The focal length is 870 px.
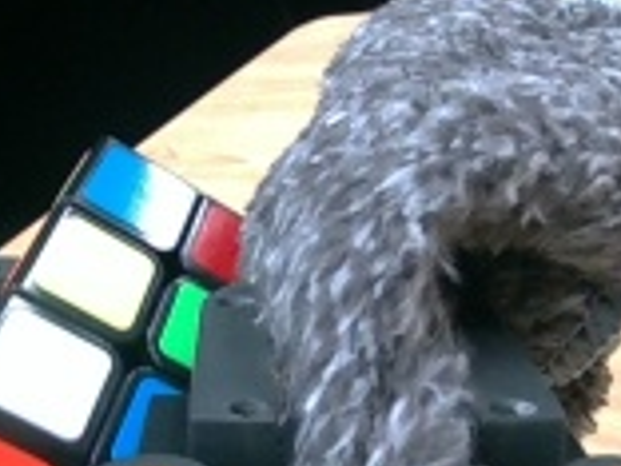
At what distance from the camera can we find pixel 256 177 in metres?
0.48

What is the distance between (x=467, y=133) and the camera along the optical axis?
8.3 cm

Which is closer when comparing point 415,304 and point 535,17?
point 415,304

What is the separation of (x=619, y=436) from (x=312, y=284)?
0.19m

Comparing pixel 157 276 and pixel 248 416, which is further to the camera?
pixel 157 276

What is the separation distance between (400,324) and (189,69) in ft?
4.25

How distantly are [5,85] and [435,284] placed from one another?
1.12 meters

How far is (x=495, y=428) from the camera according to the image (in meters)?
0.07

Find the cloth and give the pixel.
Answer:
[511,316]

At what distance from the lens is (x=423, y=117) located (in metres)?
0.09

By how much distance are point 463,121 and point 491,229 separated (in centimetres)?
1.1

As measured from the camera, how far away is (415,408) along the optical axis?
73mm

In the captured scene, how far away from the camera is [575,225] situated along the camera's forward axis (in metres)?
0.09

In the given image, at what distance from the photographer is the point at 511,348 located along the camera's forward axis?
86 millimetres

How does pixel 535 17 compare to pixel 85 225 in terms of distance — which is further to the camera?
pixel 85 225

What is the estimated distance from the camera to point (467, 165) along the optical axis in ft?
0.27

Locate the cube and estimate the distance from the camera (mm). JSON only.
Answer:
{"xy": [77, 344], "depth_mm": 133}

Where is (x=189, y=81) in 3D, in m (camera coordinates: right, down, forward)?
(-0.187, -0.229, 1.334)

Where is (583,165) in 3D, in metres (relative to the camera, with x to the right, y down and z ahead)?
(0.026, -0.006, 0.084)
